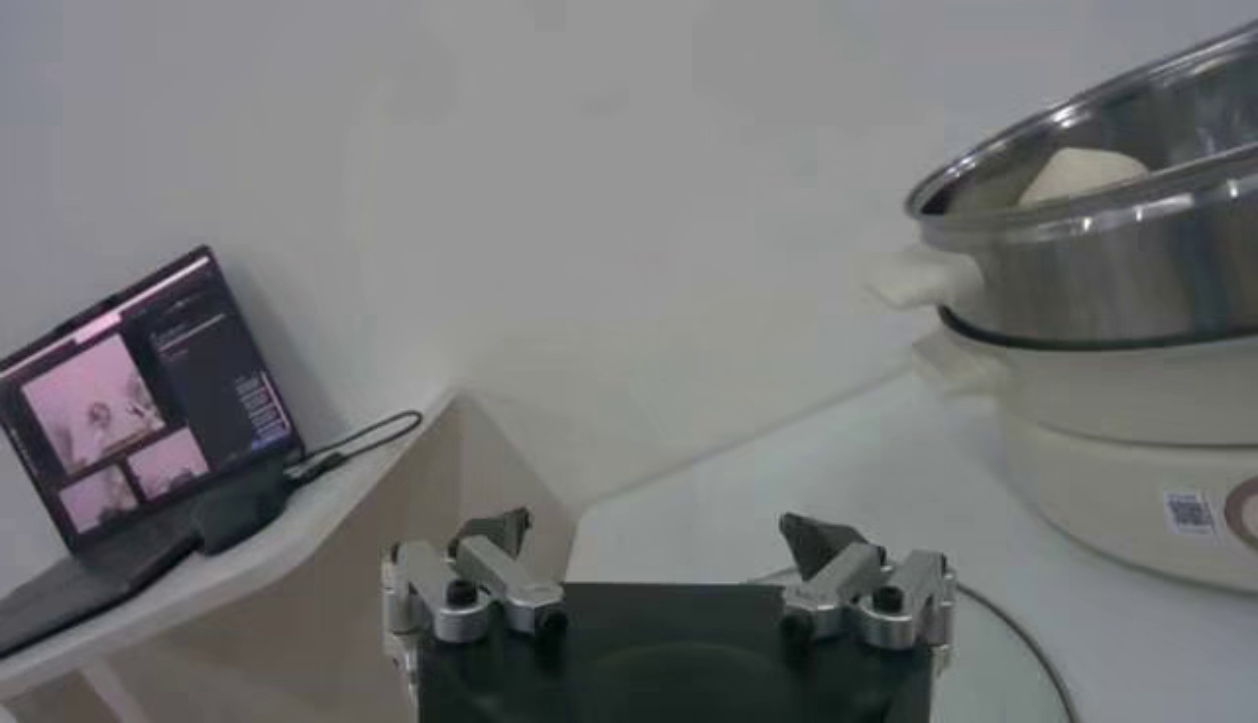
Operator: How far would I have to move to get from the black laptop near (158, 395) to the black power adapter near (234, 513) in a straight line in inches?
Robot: 13.5 inches
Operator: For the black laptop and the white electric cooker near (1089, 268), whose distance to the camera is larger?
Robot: The black laptop
